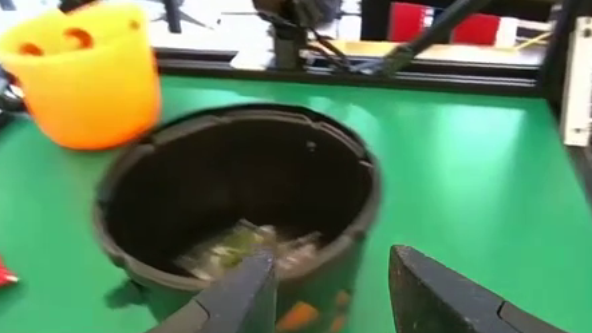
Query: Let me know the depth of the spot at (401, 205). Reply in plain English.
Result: Relative to the camera, the spot at (401, 205) sits at a depth of 17.2 inches.
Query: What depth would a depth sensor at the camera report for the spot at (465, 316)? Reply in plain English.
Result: In this image, the depth of the spot at (465, 316) is roughly 2.6 inches.
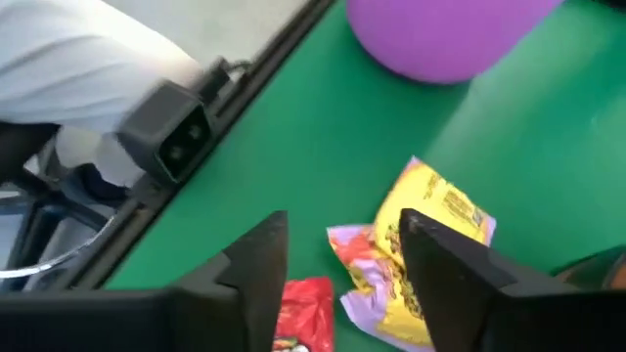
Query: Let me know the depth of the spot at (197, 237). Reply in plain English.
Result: Relative to the camera, the spot at (197, 237) sits at a depth of 7.8 inches.
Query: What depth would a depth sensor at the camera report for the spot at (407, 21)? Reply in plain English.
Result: In this image, the depth of the spot at (407, 21) is roughly 8.6 inches.
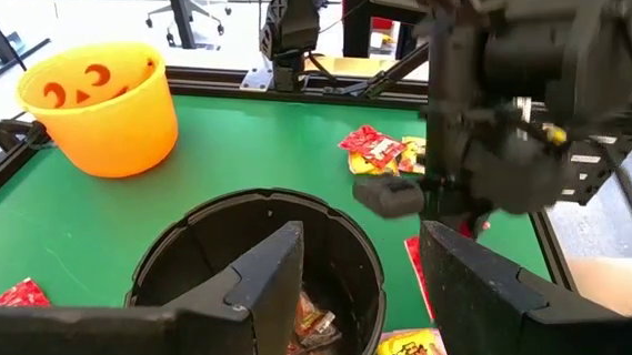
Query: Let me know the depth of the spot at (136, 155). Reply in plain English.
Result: Relative to the camera, the spot at (136, 155) sits at a depth of 18.7 inches.
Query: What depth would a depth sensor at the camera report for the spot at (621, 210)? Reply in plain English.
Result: In this image, the depth of the spot at (621, 210) is roughly 59.1 inches.
